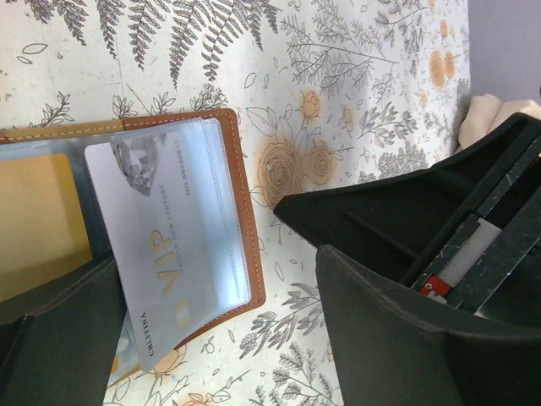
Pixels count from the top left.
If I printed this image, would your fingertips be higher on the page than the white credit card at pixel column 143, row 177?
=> no
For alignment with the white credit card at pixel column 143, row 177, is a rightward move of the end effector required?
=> no
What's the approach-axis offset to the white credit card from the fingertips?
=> 14 mm
